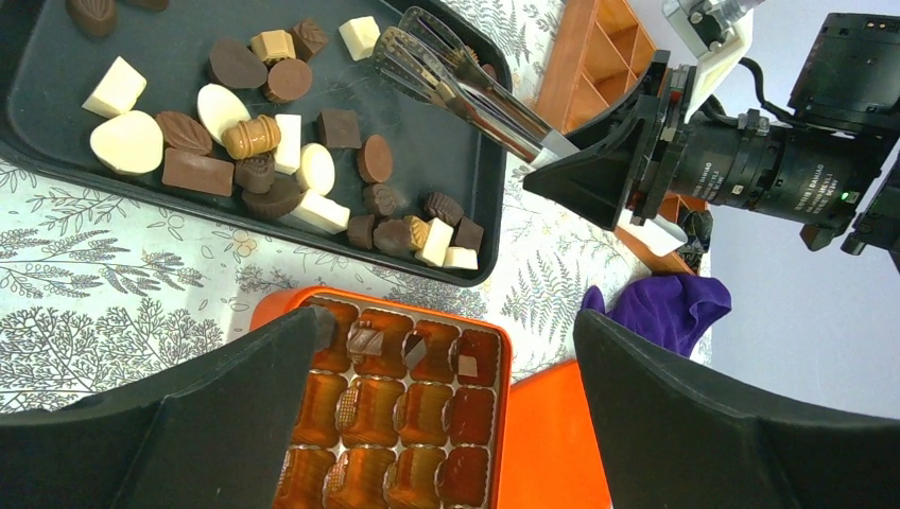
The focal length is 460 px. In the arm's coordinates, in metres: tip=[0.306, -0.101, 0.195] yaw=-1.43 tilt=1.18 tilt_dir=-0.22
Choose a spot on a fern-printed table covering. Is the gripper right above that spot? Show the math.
Fern-printed table covering: at (136, 281)
Spot straight below the gripper: (255, 327)
Offset right in the picture: about -0.066 m
Offset up in the picture: about 0.024 m
Picture right, in the arm's axes = (cos(yaw), sin(yaw)) = (cos(-1.43), sin(-1.43)) = (0.140, -0.990)
Picture up, in the arm's axes = (-sin(yaw), cos(yaw)) = (0.990, 0.140)
Move = offset right * picture right + offset up * picture up = -0.066 * (0.140, -0.990) + 0.024 * (0.990, 0.140) = (0.015, 0.069) m
Goal = tip + move = (0.306, -0.101) + (0.015, 0.069) = (0.321, -0.032) m
Length of the move = sqrt(0.015^2 + 0.069^2) = 0.071 m
Lined up (within 0.02 m)? 0.071 >= 0.02, so no
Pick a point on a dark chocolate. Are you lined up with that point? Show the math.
Dark chocolate: at (201, 174)
Spot straight below the gripper: (255, 327)
Offset right in the picture: about -0.043 m
Offset up in the picture: about 0.086 m
Picture right, in the arm's axes = (cos(yaw), sin(yaw)) = (cos(-1.43), sin(-1.43)) = (0.140, -0.990)
Picture up, in the arm's axes = (-sin(yaw), cos(yaw)) = (0.990, 0.140)
Move = offset right * picture right + offset up * picture up = -0.043 * (0.140, -0.990) + 0.086 * (0.990, 0.140) = (0.079, 0.055) m
Goal = tip + move = (0.306, -0.101) + (0.079, 0.055) = (0.385, -0.046) m
Length of the move = sqrt(0.079^2 + 0.055^2) = 0.096 m
Lined up (within 0.02 m)? 0.096 >= 0.02, so no
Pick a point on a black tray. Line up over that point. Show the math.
Black tray: at (54, 60)
Spot straight below the gripper: (255, 327)
Offset right in the picture: about -0.113 m
Offset up in the picture: about 0.135 m
Picture right, in the arm's axes = (cos(yaw), sin(yaw)) = (cos(-1.43), sin(-1.43)) = (0.140, -0.990)
Picture up, in the arm's axes = (-sin(yaw), cos(yaw)) = (0.990, 0.140)
Move = offset right * picture right + offset up * picture up = -0.113 * (0.140, -0.990) + 0.135 * (0.990, 0.140) = (0.118, 0.131) m
Goal = tip + move = (0.306, -0.101) + (0.118, 0.131) = (0.424, 0.030) m
Length of the move = sqrt(0.118^2 + 0.131^2) = 0.176 m
Lined up before moving (within 0.02 m)? 0.176 >= 0.02, so no
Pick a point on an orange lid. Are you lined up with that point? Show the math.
Orange lid: at (551, 467)
Spot straight below the gripper: (255, 327)
Offset right in the picture: about 0.296 m
Offset up in the picture: about -0.133 m
Picture right, in the arm's axes = (cos(yaw), sin(yaw)) = (cos(-1.43), sin(-1.43)) = (0.140, -0.990)
Picture up, in the arm's axes = (-sin(yaw), cos(yaw)) = (0.990, 0.140)
Move = offset right * picture right + offset up * picture up = 0.296 * (0.140, -0.990) + (-0.133) * (0.990, 0.140) = (-0.090, -0.312) m
Goal = tip + move = (0.306, -0.101) + (-0.090, -0.312) = (0.216, -0.413) m
Length of the move = sqrt((-0.090)^2 + (-0.312)^2) = 0.325 m
Lined up (within 0.02 m)? 0.325 >= 0.02, so no
